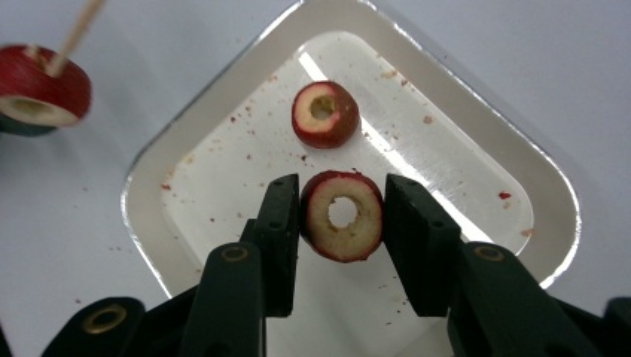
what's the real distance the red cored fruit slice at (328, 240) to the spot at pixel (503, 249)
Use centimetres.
4.1
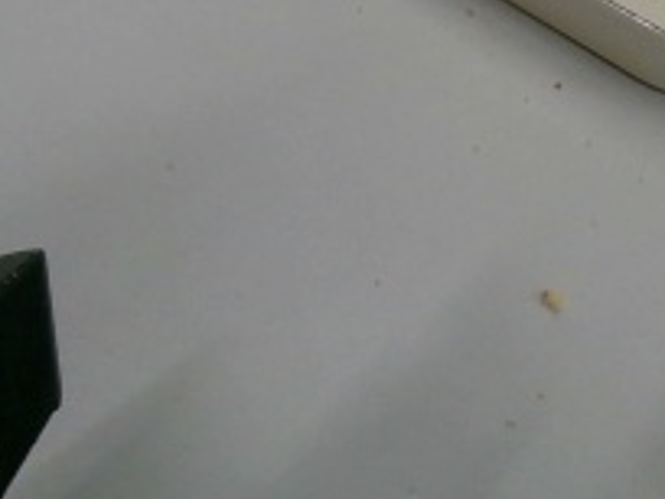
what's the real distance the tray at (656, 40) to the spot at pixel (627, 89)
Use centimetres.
1.7
